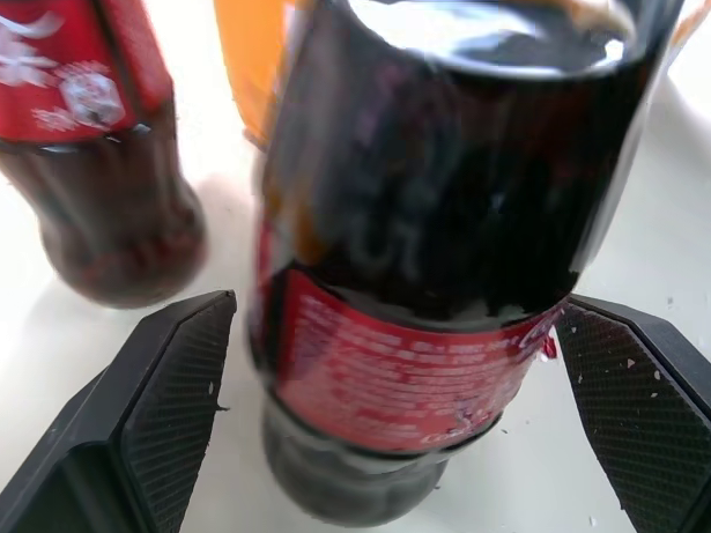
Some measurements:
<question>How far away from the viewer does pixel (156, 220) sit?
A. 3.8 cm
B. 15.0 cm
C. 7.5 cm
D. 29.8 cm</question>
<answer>B. 15.0 cm</answer>
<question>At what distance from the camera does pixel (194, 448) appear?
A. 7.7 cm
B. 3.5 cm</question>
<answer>A. 7.7 cm</answer>
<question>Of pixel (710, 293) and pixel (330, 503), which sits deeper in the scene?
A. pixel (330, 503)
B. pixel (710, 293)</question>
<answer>B. pixel (710, 293)</answer>
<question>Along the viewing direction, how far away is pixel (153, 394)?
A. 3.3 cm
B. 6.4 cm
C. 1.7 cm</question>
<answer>B. 6.4 cm</answer>
